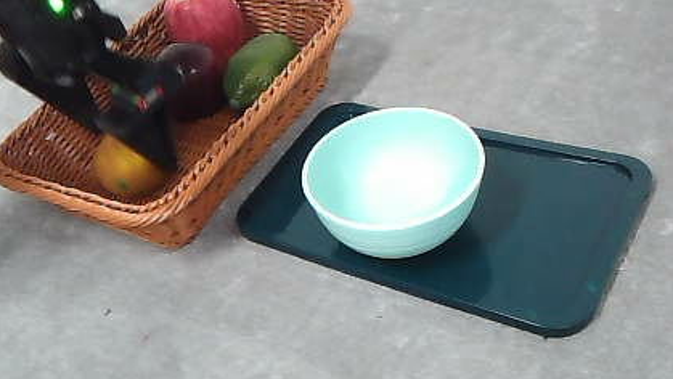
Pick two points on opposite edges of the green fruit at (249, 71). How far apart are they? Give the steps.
Physical size ~ 7.1 cm
Edges: (227, 94), (286, 35)
Size in the image = sqrt((286 - 227)**2 + (94 - 35)**2) = 83 px
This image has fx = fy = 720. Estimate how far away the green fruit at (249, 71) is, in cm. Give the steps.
Depth = focal length * physical size / size in the image = 720 * 7.1 / 83 = 61.6 cm
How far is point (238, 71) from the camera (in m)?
0.586
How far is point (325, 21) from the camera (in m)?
0.632
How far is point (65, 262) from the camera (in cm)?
56.0
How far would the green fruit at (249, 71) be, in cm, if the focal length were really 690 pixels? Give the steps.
Depth = focal length * physical size / size in the image = 690 * 7.1 / 83 = 59.0 cm
